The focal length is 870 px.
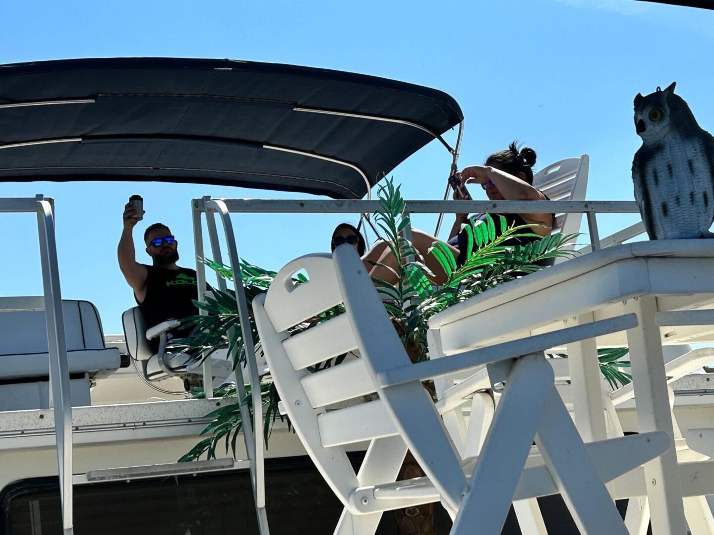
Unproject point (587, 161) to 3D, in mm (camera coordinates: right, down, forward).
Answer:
(1307, -601, 4934)

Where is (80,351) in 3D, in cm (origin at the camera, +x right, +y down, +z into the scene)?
(-128, 39, 403)

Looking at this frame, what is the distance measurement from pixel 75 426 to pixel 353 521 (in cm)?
146

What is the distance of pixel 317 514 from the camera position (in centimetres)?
328

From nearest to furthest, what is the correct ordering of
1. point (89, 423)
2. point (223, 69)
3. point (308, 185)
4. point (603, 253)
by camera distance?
point (603, 253) → point (89, 423) → point (223, 69) → point (308, 185)

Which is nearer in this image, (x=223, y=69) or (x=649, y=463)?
(x=649, y=463)

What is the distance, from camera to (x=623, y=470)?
58.9 inches

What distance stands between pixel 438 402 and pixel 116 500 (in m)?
1.55

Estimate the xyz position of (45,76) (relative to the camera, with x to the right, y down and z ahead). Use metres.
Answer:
(-1.48, -0.91, 4.14)

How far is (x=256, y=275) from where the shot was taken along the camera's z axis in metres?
3.12

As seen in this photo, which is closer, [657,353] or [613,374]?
[657,353]

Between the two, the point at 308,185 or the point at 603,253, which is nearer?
the point at 603,253

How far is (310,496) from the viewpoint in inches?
130

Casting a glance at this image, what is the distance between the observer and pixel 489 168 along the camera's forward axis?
4.32m

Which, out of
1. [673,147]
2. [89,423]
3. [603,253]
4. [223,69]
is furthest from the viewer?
[223,69]

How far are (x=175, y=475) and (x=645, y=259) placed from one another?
2.12 metres

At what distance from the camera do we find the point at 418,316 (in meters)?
2.90

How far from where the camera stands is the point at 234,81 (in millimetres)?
4441

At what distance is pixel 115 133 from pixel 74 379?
1.46 metres

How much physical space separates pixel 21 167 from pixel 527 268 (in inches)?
123

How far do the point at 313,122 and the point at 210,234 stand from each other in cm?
194

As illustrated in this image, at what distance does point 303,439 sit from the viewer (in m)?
1.87

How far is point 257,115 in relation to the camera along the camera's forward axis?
4.81 meters
